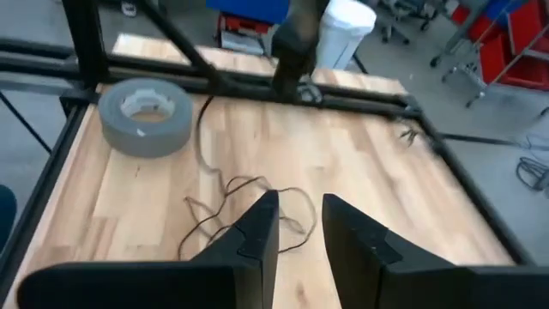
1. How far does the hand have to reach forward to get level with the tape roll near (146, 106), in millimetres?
around 371 millimetres
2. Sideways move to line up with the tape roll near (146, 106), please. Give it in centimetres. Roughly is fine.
23 centimetres left
